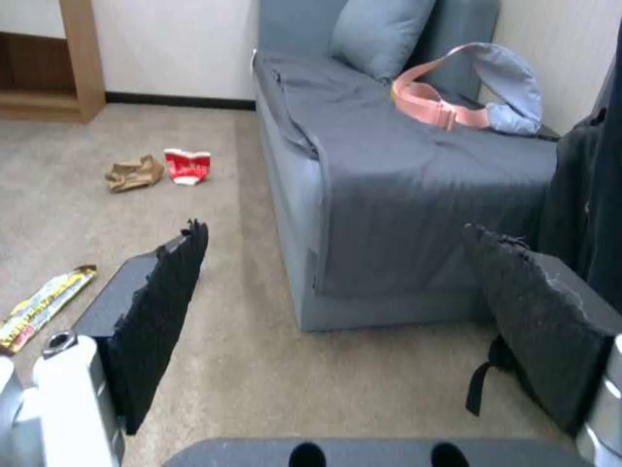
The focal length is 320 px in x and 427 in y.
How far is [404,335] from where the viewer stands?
0.747 m

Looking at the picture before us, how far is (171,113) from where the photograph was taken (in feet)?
5.729

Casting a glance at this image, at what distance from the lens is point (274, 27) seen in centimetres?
167.2

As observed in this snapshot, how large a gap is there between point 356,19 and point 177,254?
149.5cm

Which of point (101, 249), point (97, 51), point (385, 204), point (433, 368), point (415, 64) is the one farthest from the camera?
point (97, 51)

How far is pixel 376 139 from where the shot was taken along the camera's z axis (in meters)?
0.678

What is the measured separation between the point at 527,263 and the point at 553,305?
0.043ft

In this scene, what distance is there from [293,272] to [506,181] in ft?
1.572

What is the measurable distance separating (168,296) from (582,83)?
3.633ft

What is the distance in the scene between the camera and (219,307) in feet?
2.447

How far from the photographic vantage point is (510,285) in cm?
10.3

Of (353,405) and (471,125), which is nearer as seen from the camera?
(353,405)

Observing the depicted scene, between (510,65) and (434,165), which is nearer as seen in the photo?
(434,165)

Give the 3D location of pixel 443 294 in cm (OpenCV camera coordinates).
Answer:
(30.0, 10.3, 71.7)

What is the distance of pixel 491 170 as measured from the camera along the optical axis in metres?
0.629

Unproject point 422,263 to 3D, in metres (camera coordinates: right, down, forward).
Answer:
(0.217, 0.043, 0.620)

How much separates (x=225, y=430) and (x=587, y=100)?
1.053 m

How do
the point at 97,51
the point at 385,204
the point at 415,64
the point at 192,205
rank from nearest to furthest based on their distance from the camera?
the point at 385,204, the point at 192,205, the point at 415,64, the point at 97,51

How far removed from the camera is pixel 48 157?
1182 mm

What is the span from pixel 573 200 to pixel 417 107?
1.312ft

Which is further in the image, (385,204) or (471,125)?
(471,125)

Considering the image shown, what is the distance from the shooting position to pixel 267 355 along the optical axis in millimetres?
664

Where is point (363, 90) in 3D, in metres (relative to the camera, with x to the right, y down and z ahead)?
(0.169, -0.358, 1.045)
